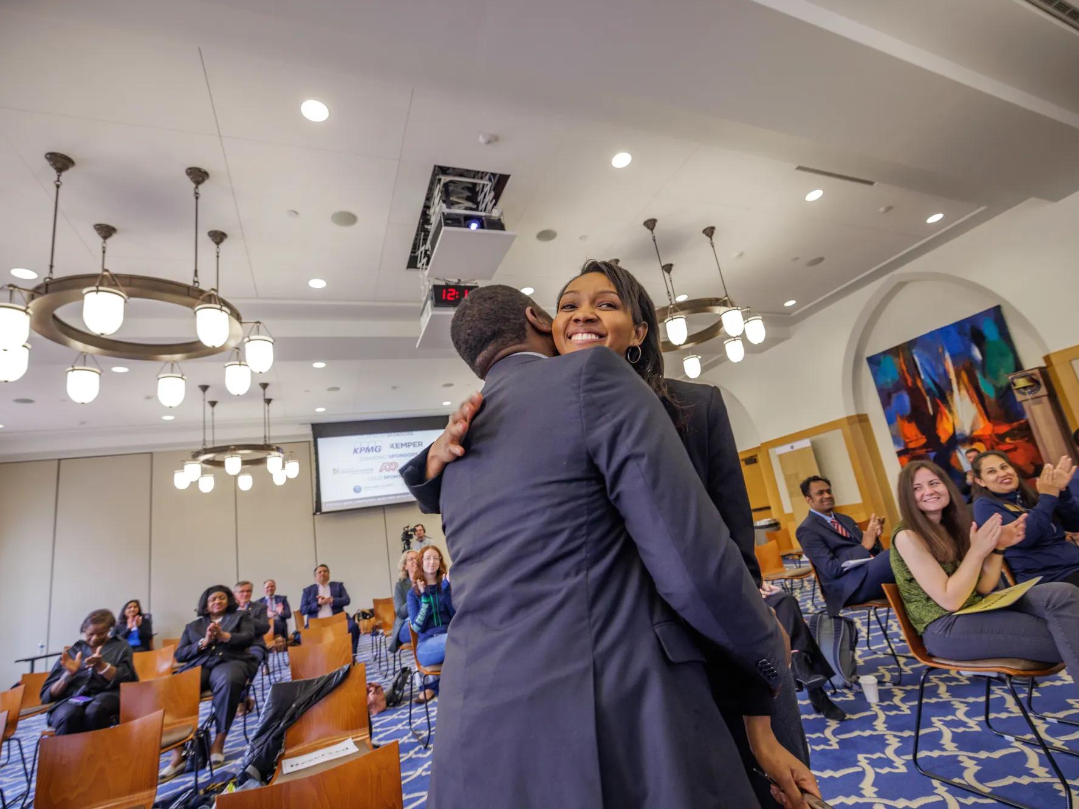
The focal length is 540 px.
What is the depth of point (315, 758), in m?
2.32
